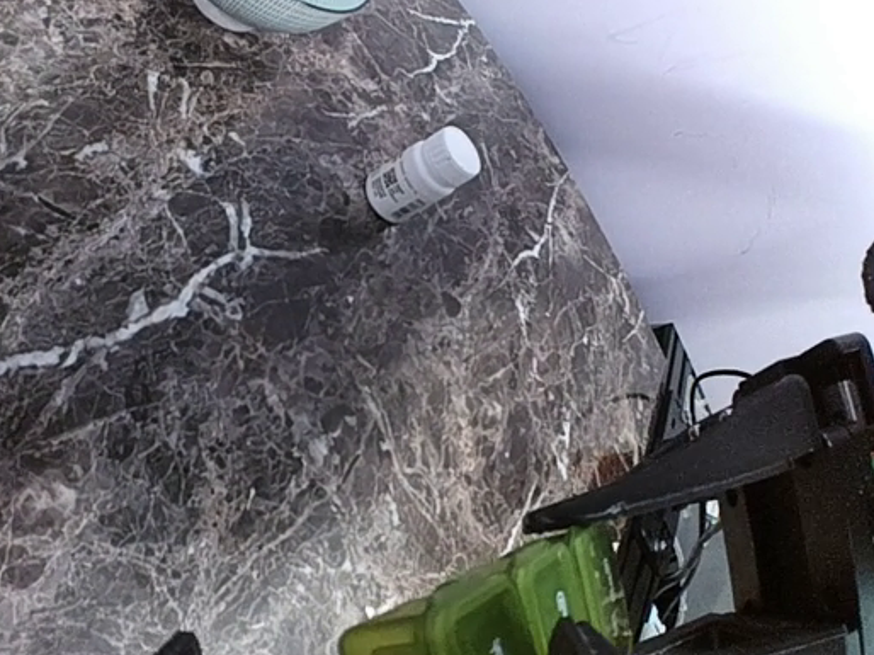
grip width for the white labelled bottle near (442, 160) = 30 millimeters.
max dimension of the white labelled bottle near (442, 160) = 64 millimeters.
